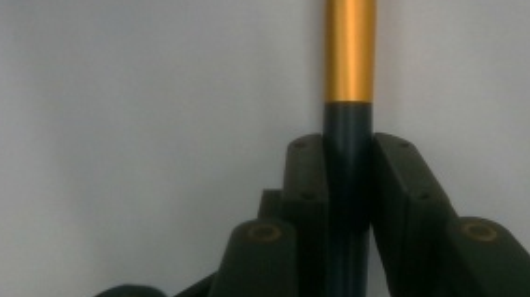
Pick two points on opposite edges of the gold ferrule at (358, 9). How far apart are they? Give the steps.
Physical size ≈ 1.1 cm
Endpoints: (328, 9), (376, 9)
Apparent size = 376 − 328 = 48 px
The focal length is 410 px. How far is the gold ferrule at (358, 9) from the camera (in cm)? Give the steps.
Distance from the camera = focal length × physical size ÷ apparent size = 410 × 1.1 ÷ 48 = 9.4 cm
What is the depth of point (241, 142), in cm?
11.8
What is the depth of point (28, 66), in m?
0.120
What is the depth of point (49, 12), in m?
0.121
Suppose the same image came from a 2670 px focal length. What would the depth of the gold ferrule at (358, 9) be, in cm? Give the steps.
Distance from the camera = focal length × physical size ÷ apparent size = 2670 × 1.1 ÷ 48 = 61.2 cm
